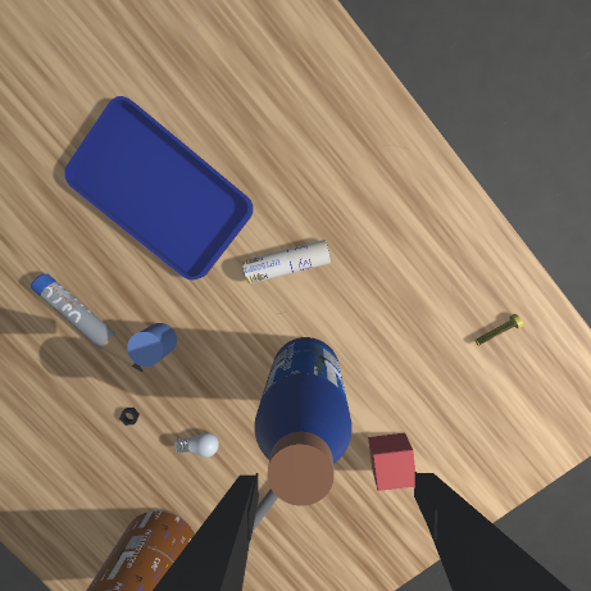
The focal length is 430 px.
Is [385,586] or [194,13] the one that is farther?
[385,586]

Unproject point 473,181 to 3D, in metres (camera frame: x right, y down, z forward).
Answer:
(0.133, -0.084, 0.329)

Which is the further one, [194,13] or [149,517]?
[149,517]

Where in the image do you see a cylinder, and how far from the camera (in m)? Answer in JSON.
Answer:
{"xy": [151, 344], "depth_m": 0.318}

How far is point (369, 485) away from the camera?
0.362 metres

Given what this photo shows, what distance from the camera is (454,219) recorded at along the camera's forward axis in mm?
333

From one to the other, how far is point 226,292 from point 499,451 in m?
0.260

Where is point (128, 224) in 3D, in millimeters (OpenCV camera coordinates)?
(-129, -54, 340)

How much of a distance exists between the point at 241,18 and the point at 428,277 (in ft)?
0.765

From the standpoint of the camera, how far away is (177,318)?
1.149 feet

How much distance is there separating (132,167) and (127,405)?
19.3 cm

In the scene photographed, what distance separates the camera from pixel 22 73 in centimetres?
33.2

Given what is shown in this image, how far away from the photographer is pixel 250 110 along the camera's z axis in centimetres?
32.9

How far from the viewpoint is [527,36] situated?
1155 millimetres

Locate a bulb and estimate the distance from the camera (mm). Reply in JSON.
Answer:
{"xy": [198, 445], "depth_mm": 344}

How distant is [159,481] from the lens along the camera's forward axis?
0.369 metres

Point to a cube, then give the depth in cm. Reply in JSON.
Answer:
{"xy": [392, 462], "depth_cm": 32.6}

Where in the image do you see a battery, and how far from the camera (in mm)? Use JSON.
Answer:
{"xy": [286, 262], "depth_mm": 323}

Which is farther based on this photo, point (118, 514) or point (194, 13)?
point (118, 514)

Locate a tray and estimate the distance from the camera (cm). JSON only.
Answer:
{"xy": [158, 189], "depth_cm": 33.5}

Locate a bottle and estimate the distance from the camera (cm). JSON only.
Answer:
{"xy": [303, 421], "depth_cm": 21.2}

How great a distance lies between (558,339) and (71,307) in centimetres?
38.2

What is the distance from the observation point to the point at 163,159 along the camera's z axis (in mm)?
333
